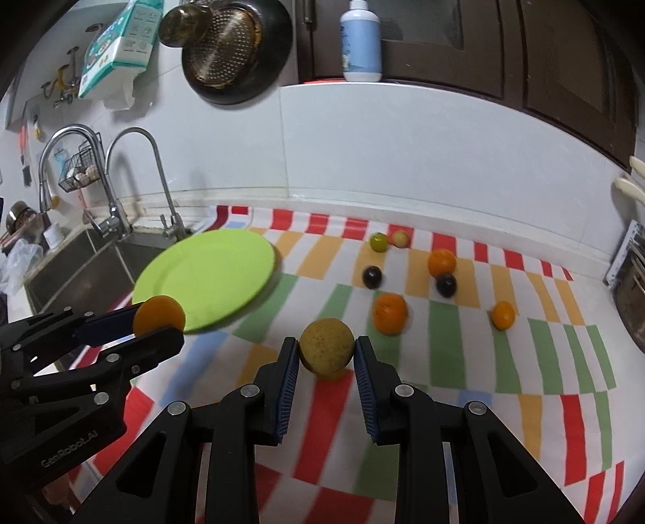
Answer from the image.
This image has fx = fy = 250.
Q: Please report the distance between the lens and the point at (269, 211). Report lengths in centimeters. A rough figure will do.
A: 45 centimeters from the camera.
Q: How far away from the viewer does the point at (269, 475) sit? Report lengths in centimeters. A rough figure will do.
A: The point at (269, 475) sits about 14 centimeters away.
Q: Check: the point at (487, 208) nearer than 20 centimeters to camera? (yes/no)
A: no
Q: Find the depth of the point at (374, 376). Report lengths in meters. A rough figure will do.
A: Maybe 0.09 meters.
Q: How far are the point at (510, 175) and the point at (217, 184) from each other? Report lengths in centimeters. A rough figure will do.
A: Somewhere around 55 centimeters.
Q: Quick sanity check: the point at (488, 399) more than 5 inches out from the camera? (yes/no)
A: yes
